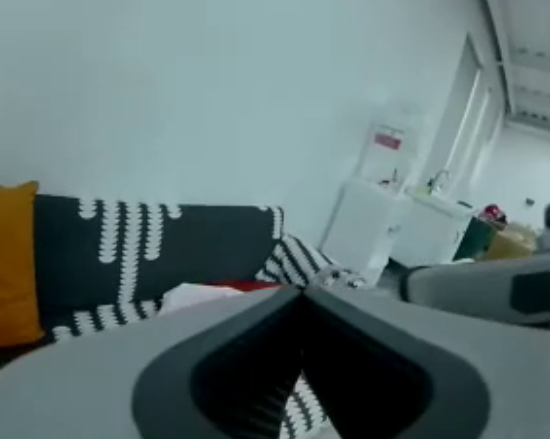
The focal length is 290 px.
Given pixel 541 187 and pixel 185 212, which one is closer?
pixel 185 212

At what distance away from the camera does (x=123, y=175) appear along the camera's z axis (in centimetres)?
82.7

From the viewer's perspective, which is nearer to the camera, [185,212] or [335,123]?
[185,212]

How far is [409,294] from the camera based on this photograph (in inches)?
5.41

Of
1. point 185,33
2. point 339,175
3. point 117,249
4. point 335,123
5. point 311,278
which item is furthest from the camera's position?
point 339,175

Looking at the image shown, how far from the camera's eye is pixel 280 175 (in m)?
1.26

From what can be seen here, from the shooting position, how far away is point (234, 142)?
102.7 centimetres

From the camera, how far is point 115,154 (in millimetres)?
784

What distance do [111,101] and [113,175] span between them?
216 mm

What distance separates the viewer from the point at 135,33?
0.64 m

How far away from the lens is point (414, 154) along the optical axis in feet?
4.60

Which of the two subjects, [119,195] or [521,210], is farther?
[521,210]

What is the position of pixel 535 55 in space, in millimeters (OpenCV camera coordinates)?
(3568, -2026, 2674)

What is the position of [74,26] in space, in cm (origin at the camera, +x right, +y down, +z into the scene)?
(-51.0, -44.0, 54.5)

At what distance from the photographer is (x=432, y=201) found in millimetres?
2245

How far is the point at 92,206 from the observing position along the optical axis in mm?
782

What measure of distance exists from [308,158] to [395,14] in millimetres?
975

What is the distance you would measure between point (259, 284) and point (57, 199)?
30.10 inches

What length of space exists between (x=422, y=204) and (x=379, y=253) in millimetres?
1020

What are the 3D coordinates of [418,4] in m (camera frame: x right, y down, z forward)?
(0.903, -1.303, 1.368)

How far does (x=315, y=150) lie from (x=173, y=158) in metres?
0.69

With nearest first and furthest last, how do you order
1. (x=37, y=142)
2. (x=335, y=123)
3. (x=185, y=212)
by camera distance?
(x=37, y=142) → (x=185, y=212) → (x=335, y=123)

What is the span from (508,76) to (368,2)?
4086 mm
